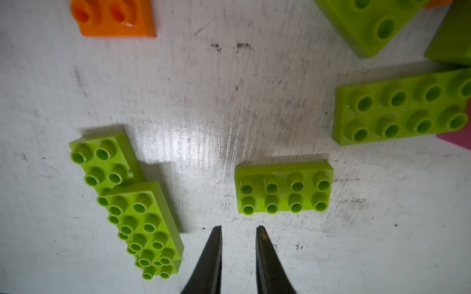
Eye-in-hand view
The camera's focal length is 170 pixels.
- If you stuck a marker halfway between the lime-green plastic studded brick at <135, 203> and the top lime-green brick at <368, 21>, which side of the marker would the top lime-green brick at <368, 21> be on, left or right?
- Right.
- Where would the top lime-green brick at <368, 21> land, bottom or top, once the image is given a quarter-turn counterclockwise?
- Top.
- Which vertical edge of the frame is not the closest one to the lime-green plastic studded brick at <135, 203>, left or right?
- Right.
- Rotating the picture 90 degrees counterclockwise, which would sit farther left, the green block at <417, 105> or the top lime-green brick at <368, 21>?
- The top lime-green brick.
